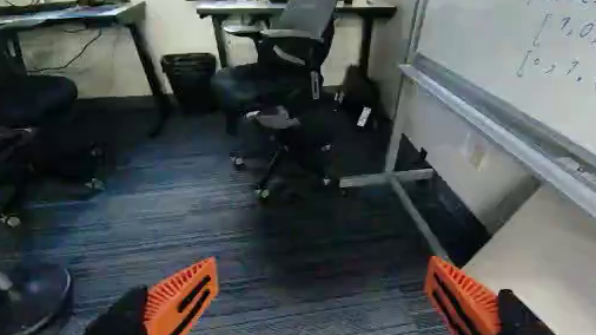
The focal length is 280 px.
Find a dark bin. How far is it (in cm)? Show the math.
Position in the image: (191, 71)
Endpoints: (189, 53), (189, 113)
Span in pixels = 113 - 53 = 60 px
Actual span ≈ 43.7 cm
Depth = focal length × actual span / span in pixels = 280 × 43.7 / 60 = 203.9 cm
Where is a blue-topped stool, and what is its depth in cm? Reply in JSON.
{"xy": [28, 296], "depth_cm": 96.8}
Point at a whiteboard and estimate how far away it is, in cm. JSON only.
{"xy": [555, 7], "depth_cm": 56.1}
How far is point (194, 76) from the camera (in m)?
2.083
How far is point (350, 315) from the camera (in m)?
1.036
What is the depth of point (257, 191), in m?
1.480
